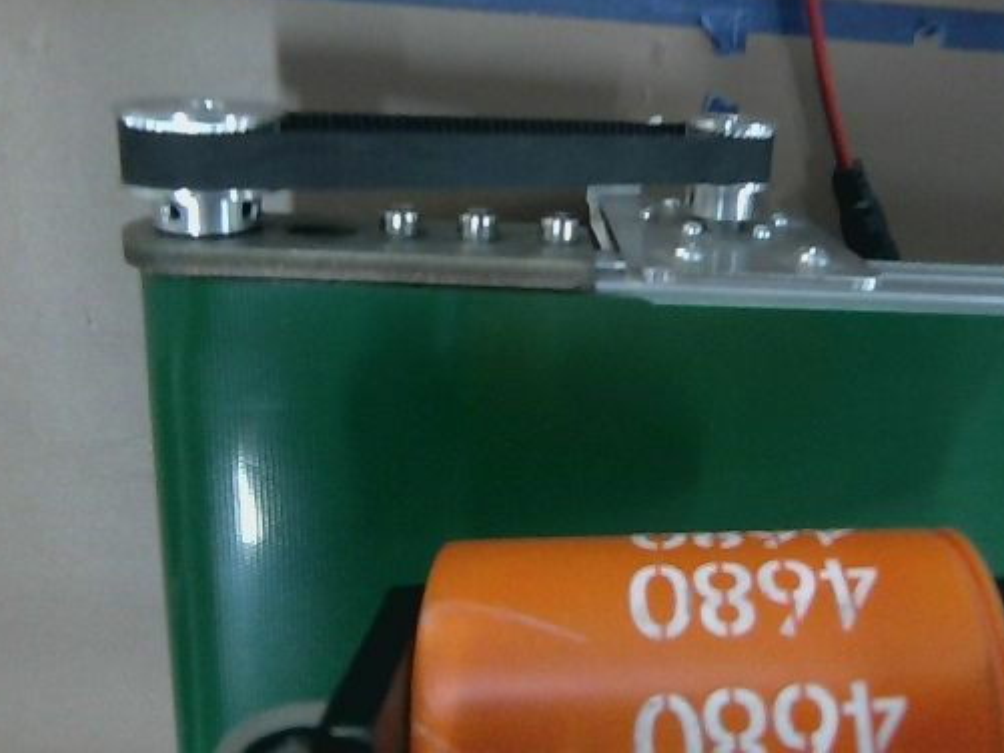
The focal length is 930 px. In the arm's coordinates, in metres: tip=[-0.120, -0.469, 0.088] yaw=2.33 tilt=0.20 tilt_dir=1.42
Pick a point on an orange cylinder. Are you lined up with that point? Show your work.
Orange cylinder: at (810, 641)
Spot straight below the gripper: (670, 532)
Gap right in the picture ≈ 0.007 m
Gap up in the picture ≈ 0.022 m (as if seen from straight overhead; perspective puts the point's pixel below the landing spot)
Picture right, in the arm's axes = (cos(yaw), sin(yaw)) = (cos(2.33), sin(2.33)) = (-0.688, 0.725)
Picture up, in the arm's axes = (-sin(yaw), cos(yaw)) = (-0.725, -0.688)
Move = gap right × picture right + gap up × picture up = 0.007 × (-0.688, 0.725) + 0.022 × (-0.725, -0.688) = (-0.021, -0.010) m
Goal = tip + move = (-0.120, -0.469) + (-0.021, -0.010) = (-0.141, -0.479) m
Distance to move = √((-0.021)² + (-0.010)²) = 0.023 m
Lined up (within 0.02 m)? 0.023 ≥ 0.02, so no
